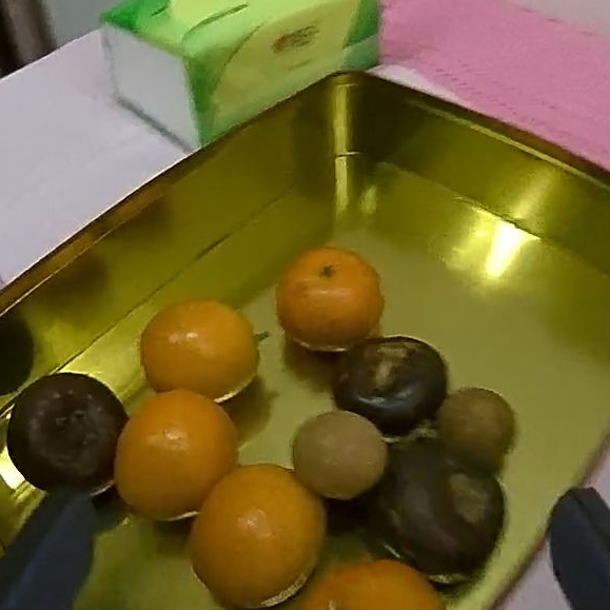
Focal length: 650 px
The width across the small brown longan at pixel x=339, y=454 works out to 2.5 cm.
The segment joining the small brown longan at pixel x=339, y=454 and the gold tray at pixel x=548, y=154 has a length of 14.9 cm.
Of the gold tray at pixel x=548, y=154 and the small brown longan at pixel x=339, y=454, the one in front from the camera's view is the small brown longan.
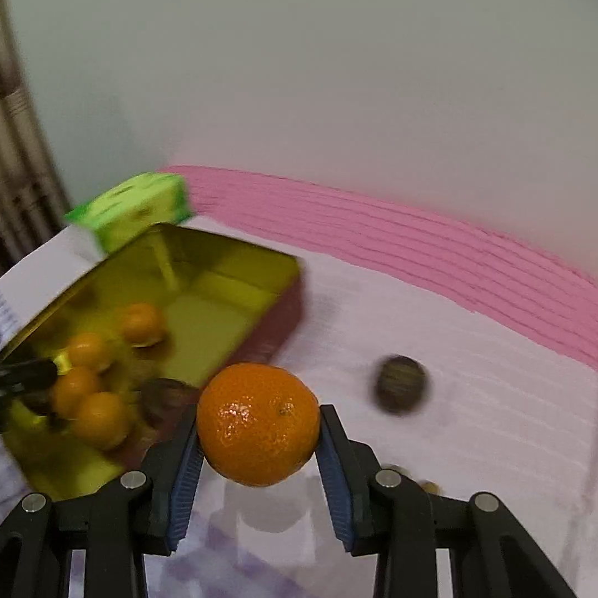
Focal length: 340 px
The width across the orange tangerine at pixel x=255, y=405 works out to 3.9 cm.
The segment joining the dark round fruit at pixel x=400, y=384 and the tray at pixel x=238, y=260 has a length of 17.1 cm.
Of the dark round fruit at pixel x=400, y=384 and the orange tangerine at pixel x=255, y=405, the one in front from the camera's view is the orange tangerine.
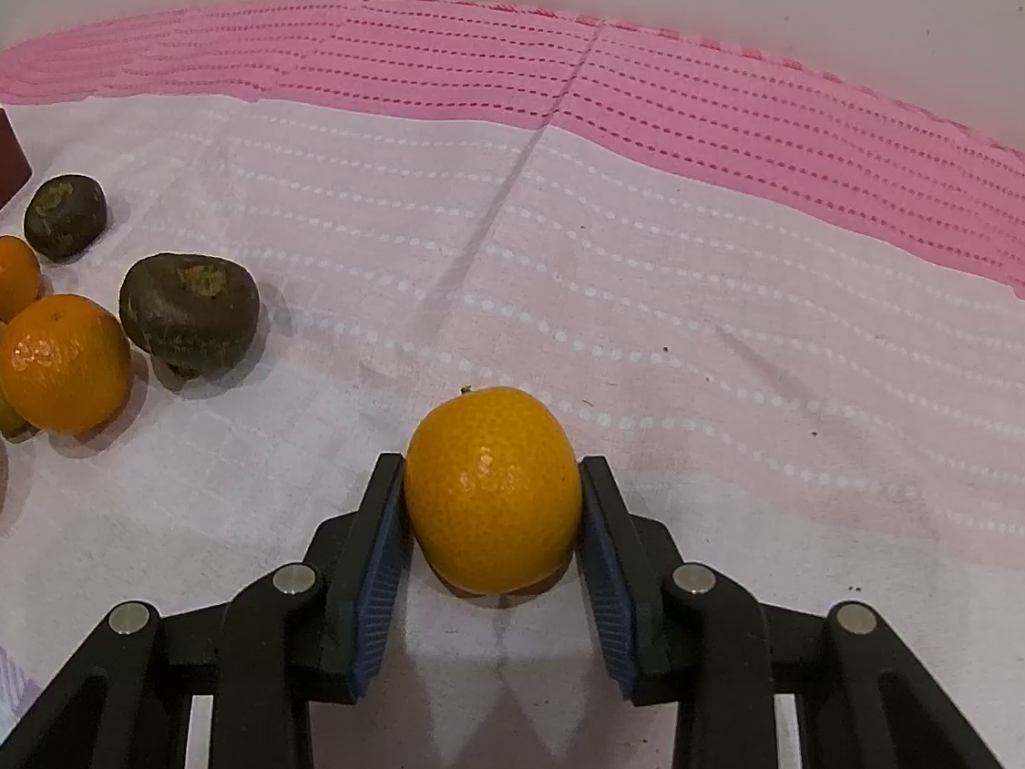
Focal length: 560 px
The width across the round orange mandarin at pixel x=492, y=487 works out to 3.3 cm.
